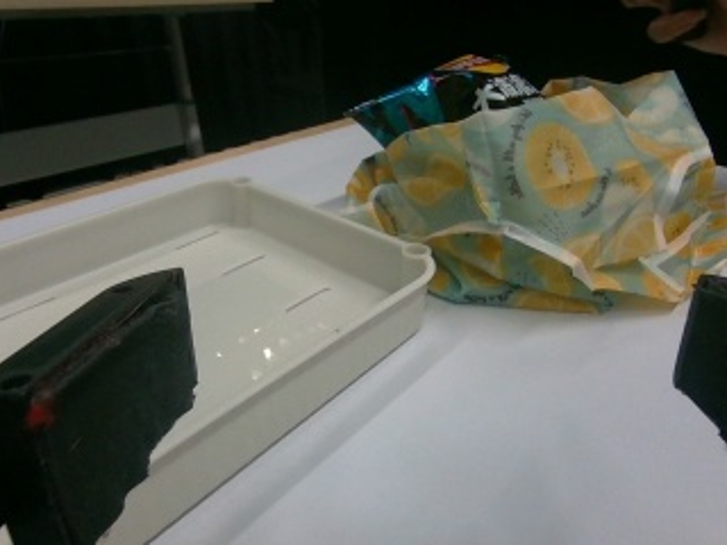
For my lab report, what is the width of the cloth bag? [inches] Roughly 5 inches.
What distance is the tray from the camera at? [inches] Roughly 11 inches.
Along its longest axis, how long is the cloth bag? [inches] Roughly 10 inches.
